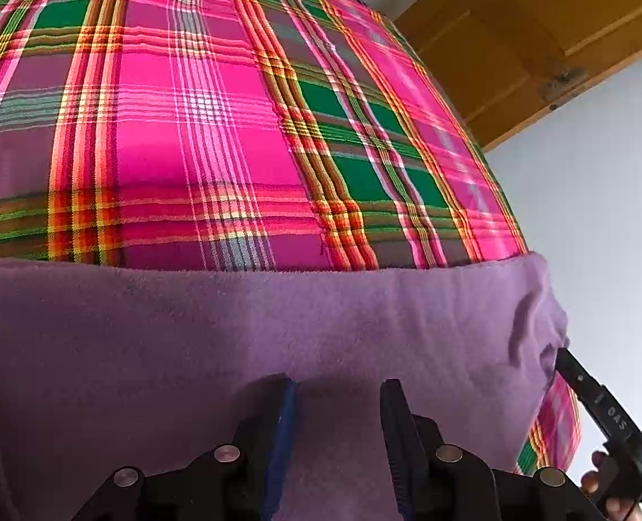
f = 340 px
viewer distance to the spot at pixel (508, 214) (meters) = 0.379
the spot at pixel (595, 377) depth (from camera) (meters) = 0.867
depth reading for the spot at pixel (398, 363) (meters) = 0.155
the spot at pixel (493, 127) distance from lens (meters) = 0.997
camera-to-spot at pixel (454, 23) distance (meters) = 1.162
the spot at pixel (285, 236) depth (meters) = 0.159
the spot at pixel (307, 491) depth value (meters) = 0.106
